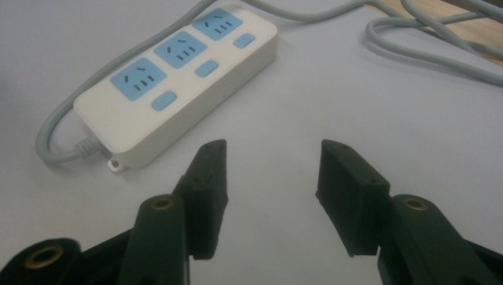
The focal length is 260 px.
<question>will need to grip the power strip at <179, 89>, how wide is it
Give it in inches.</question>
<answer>Somewhere near 2.9 inches.</answer>
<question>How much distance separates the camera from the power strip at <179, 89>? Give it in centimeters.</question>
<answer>Somewhere near 19.3 centimeters.</answer>
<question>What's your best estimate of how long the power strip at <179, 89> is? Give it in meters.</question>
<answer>It's 0.164 meters long.</answer>
